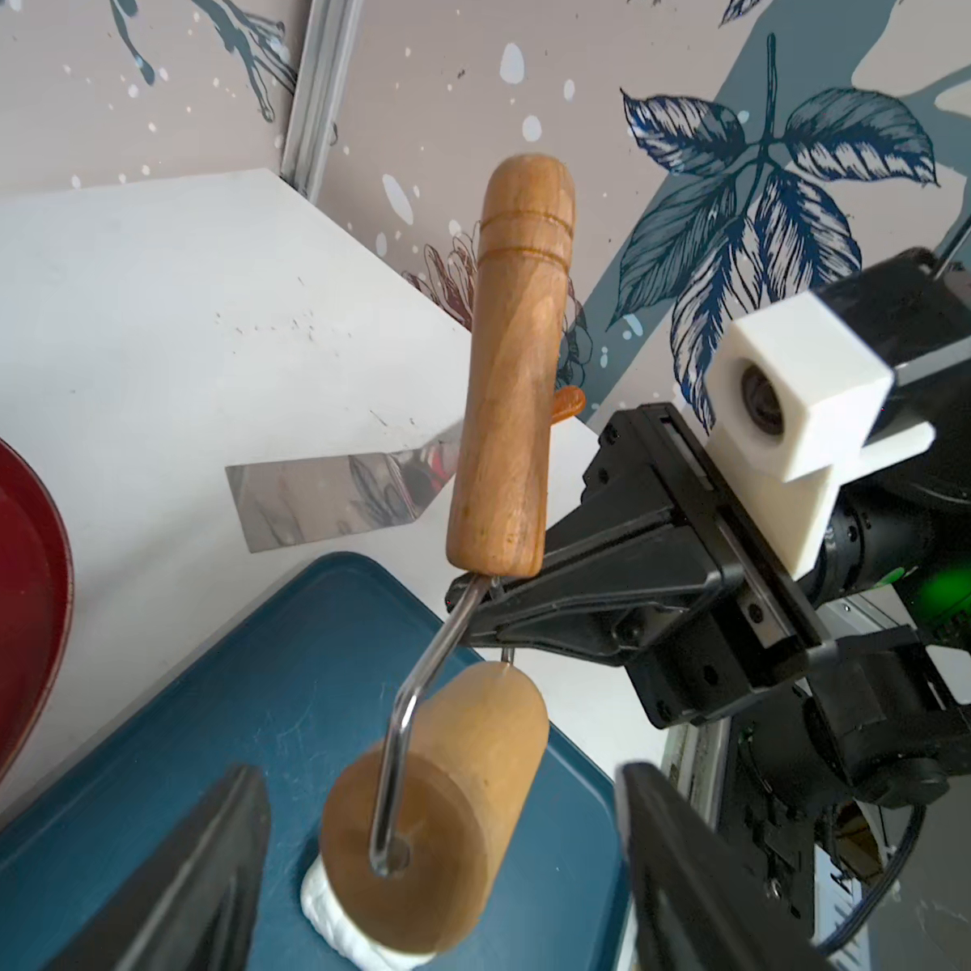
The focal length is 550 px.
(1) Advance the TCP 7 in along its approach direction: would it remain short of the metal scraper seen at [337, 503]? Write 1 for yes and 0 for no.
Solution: 1
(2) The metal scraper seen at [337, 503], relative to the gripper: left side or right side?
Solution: left
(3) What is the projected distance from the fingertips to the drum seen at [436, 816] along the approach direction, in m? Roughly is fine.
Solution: 0.01
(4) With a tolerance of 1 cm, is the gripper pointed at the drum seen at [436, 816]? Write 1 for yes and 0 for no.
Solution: 0
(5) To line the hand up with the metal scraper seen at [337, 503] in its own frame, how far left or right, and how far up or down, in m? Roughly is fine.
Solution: 0.09 to the left / 0.12 down
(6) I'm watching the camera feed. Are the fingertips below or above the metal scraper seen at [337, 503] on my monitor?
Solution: below
